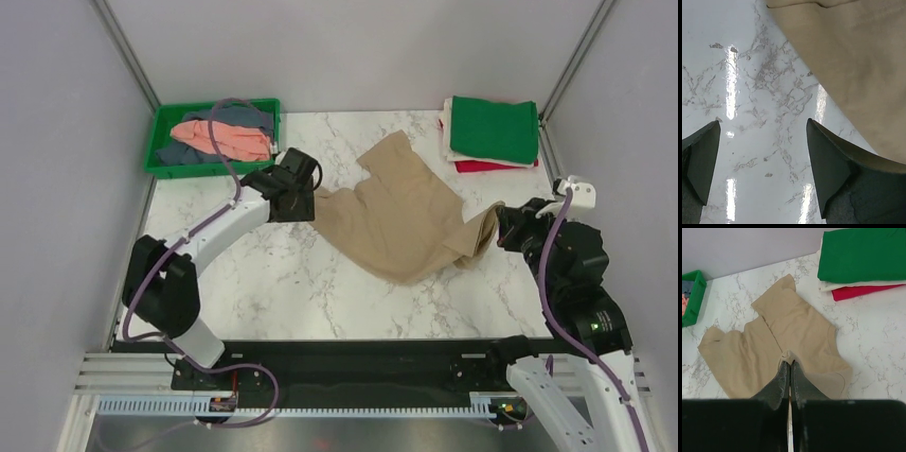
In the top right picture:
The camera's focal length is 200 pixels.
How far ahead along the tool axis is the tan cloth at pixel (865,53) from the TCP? 3.7 in
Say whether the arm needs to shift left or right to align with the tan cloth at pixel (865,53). right
